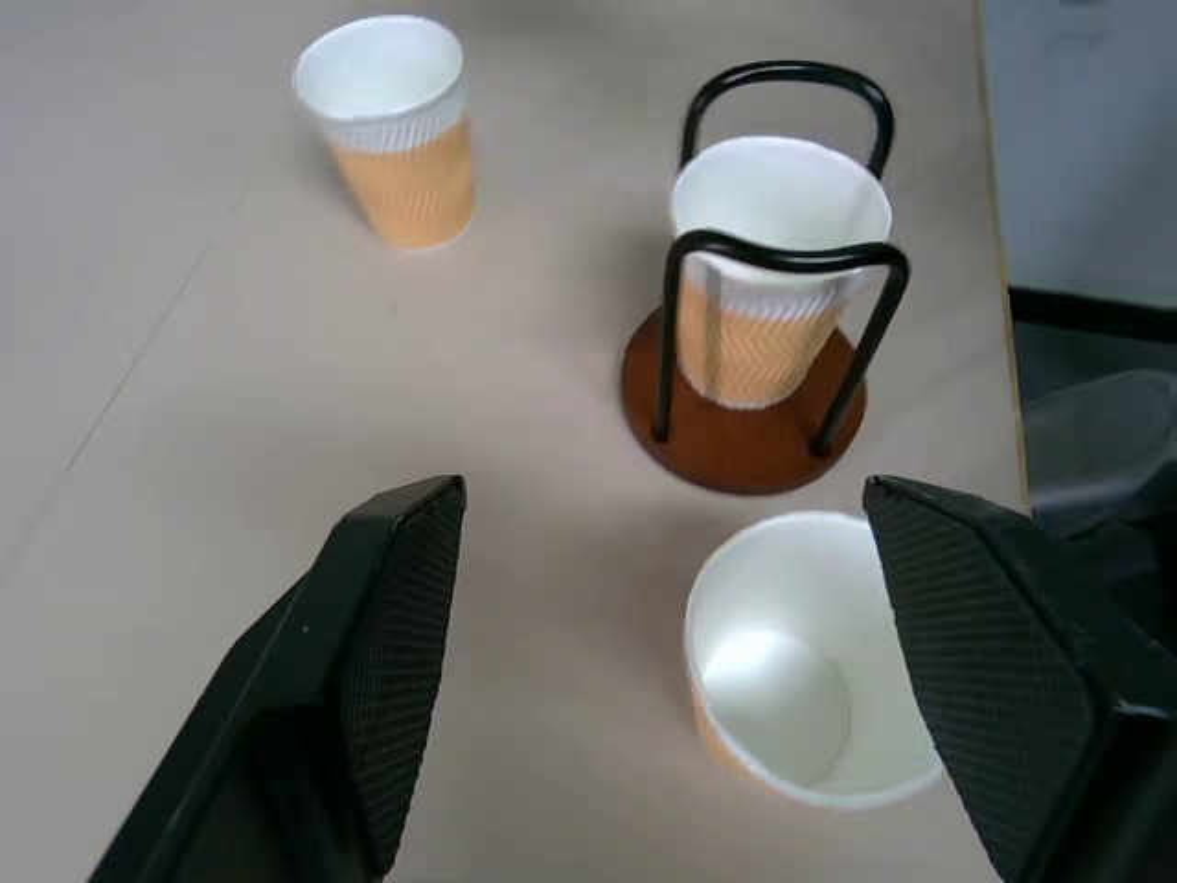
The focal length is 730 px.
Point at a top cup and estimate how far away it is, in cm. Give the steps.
Pixel: (377, 81)
Endpoints: (326, 139), (465, 126)
Size in pixels = √((465 - 326)² + (139 - 126)²) = 140 px
Physical size ≈ 6.0 cm
Distance = focal length · physical size / size in pixels = 730 · 6.0 / 140 = 31.3 cm
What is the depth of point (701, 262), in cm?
23.6
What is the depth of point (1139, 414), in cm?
44.3
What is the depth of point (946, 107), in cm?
40.0
